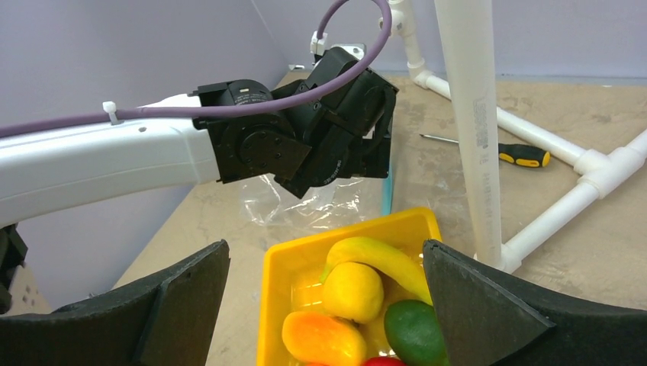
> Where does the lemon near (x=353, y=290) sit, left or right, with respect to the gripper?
right
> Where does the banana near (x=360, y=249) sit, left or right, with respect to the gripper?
right
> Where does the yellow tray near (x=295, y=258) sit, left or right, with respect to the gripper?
left
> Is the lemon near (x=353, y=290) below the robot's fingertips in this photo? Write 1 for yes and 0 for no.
1
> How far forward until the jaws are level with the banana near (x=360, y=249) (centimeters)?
14.8 cm
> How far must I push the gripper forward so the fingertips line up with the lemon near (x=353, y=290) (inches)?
3.9 in
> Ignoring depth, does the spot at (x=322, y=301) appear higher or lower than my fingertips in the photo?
lower
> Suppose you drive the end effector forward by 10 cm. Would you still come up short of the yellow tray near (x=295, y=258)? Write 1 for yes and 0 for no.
1
